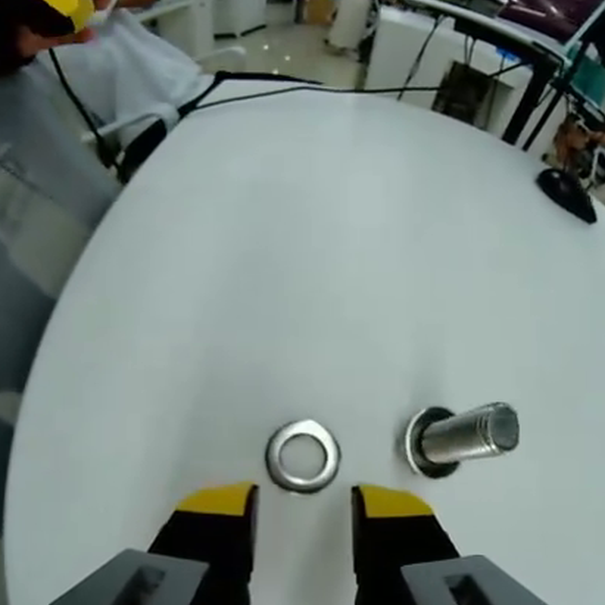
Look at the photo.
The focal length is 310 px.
What gripper opening do I need for the small washer at (308,427)?
A) 62 mm
B) 35 mm
C) 111 mm
D) 198 mm
B)
